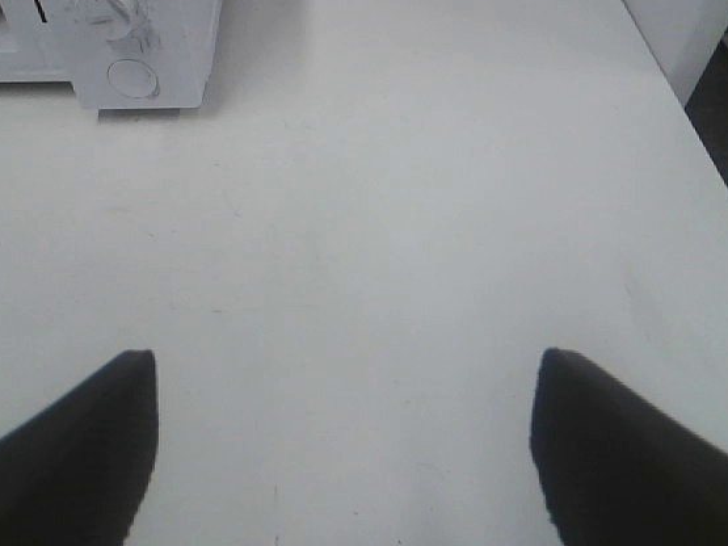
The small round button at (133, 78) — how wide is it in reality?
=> 34 mm.
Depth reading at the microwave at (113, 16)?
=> 429 mm.
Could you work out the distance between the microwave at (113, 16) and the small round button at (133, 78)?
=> 65 mm.
